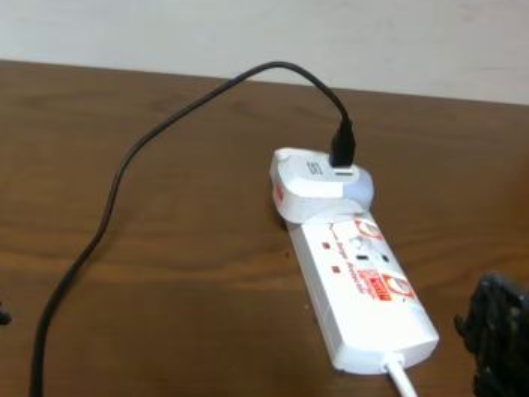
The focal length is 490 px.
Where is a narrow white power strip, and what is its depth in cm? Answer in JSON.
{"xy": [382, 337], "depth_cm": 27.6}
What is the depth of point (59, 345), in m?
0.27
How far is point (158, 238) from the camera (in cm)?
35.8
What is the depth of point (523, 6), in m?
0.61
